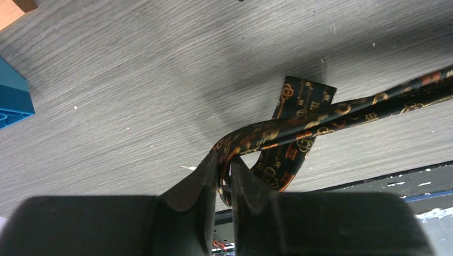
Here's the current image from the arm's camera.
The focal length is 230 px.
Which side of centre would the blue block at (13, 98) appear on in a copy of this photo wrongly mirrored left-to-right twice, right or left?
left
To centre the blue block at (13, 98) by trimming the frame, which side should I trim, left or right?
right
